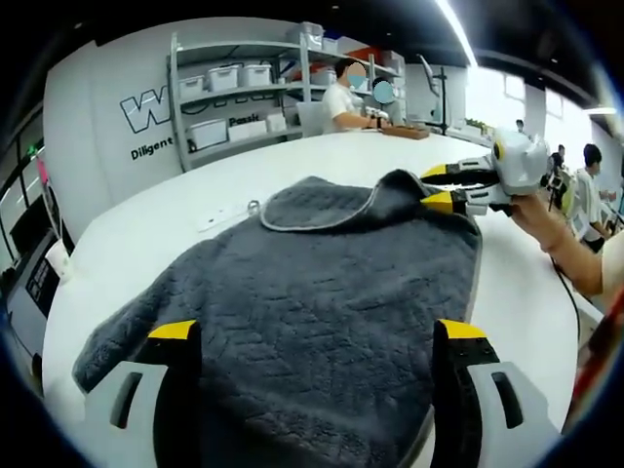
Operator: Would you say the surface at (x=451, y=260) lies more than 460 mm from where the camera is? True or false?
Robot: false
Operator: What's the range from the camera to the surface at (x=327, y=99) (mm)?
Robot: Maybe 1293 mm.
Operator: distance camera the surface at (x=401, y=161)
(in mm)
Robot: 582 mm from the camera.
Operator: whats closer to the camera the surface at (x=349, y=283) or the surface at (x=458, y=232)
Robot: I'd say the surface at (x=349, y=283).
Operator: Depth to the surface at (x=270, y=355), please. (in mm)
Robot: Maybe 137 mm.
Operator: Depth estimate for the surface at (x=248, y=391), please. (in mm)
Robot: Its depth is about 110 mm.
Operator: What is the Euclidean distance between the surface at (x=248, y=391) and the surface at (x=327, y=99) (mm)?
Robot: Straight line: 1614 mm.
